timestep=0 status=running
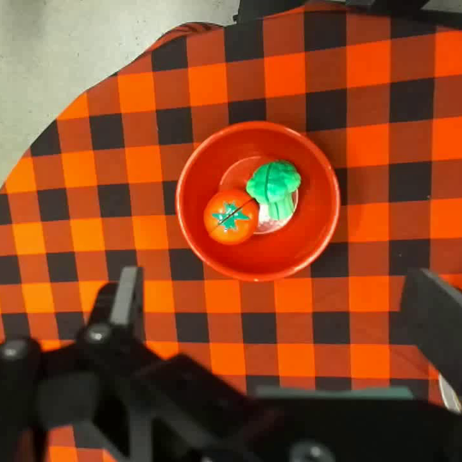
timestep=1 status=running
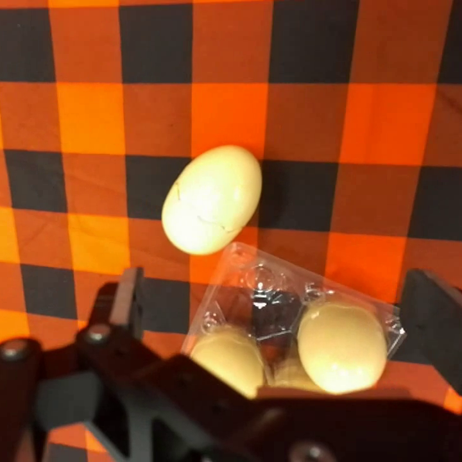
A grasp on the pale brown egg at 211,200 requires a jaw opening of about 1.7 inches.
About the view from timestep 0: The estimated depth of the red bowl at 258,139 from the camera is 20.0 inches.
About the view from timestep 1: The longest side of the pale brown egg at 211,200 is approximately 2.4 inches.
